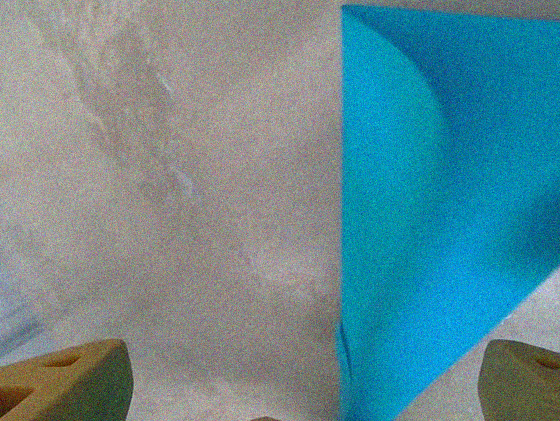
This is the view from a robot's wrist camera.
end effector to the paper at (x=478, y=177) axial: 2.6 cm
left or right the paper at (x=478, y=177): Right
